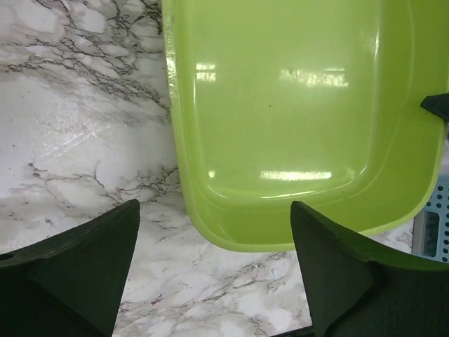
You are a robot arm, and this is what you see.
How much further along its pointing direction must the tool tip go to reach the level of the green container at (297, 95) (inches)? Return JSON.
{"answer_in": 7.6}
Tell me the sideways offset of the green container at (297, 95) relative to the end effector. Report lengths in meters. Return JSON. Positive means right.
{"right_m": 0.089}
